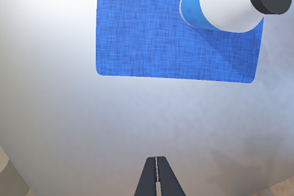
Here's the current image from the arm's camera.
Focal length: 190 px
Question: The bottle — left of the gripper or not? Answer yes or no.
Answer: no

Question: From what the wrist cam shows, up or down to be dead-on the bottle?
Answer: Up, in its own frame.

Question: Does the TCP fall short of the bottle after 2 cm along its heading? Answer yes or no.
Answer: yes

